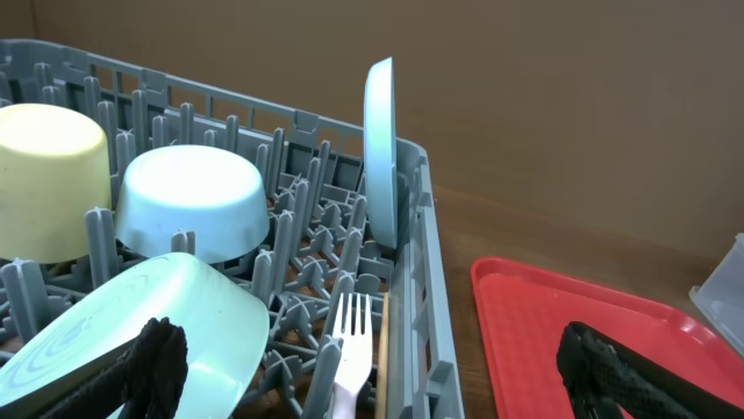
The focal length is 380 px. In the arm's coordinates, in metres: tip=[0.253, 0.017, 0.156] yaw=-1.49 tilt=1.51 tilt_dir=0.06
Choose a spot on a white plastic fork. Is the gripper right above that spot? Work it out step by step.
White plastic fork: at (355, 364)
Where the gripper would land: below the picture
Offset right in the picture ≈ 0.019 m
Offset up in the picture ≈ 0.077 m
Picture right, in the arm's axes = (cos(yaw), sin(yaw)) = (cos(-1.49), sin(-1.49)) = (0.081, -0.997)
Picture up, in the arm's axes = (-sin(yaw), cos(yaw)) = (0.997, 0.081)
Move = offset right × picture right + offset up × picture up = 0.019 × (0.081, -0.997) + 0.077 × (0.997, 0.081) = (0.078, -0.013) m
Target = tip + move = (0.253, 0.017) + (0.078, -0.013) = (0.331, 0.004) m
Length of the move = √(0.078² + (-0.013)²) = 0.079 m
Lined up (within 0.02 m)? 0.079 ≥ 0.02, so no
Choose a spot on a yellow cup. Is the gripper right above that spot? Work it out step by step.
Yellow cup: at (55, 184)
Where the gripper would land: below the picture
Offset right in the picture ≈ -0.177 m
Offset up in the picture ≈ 0.135 m
Picture right, in the arm's axes = (cos(yaw), sin(yaw)) = (cos(-1.49), sin(-1.49)) = (0.081, -0.997)
Picture up, in the arm's axes = (-sin(yaw), cos(yaw)) = (0.997, 0.081)
Move = offset right × picture right + offset up × picture up = -0.177 × (0.081, -0.997) + 0.135 × (0.997, 0.081) = (0.120, 0.187) m
Target = tip + move = (0.253, 0.017) + (0.120, 0.187) = (0.373, 0.204) m
Length of the move = √(0.120² + 0.187²) = 0.222 m
Lined up (within 0.02 m)? 0.222 ≥ 0.02, so no
